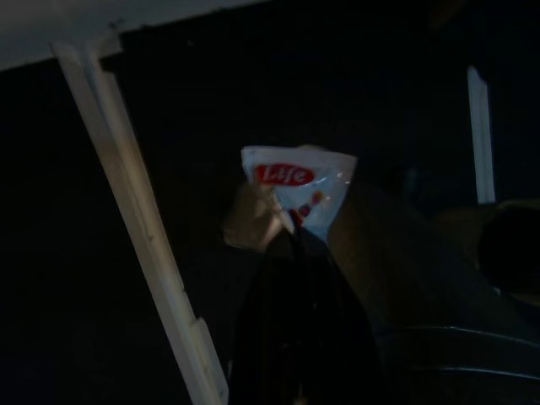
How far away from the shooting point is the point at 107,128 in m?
0.49

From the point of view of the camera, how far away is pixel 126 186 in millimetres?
498

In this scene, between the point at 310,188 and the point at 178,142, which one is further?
the point at 178,142

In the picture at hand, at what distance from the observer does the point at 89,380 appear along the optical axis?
54.4 cm

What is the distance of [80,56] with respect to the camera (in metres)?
0.47

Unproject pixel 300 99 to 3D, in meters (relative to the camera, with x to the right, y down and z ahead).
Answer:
(0.042, -0.148, 0.498)

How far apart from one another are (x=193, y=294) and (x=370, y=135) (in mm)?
370

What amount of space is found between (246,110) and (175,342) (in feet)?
1.26

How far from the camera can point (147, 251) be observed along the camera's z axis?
20.42 inches

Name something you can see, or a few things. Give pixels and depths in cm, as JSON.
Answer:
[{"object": "pale table leg", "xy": [139, 244], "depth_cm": 51.6}, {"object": "white packet", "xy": [299, 180], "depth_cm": 11.7}]

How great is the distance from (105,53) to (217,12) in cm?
16.7

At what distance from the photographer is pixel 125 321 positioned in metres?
0.54

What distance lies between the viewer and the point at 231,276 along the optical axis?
53.6 cm

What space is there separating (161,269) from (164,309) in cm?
6.6

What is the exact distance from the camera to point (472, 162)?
551mm

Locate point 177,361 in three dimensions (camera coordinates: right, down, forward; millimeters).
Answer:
(-154, 262, 550)

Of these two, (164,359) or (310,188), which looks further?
(164,359)
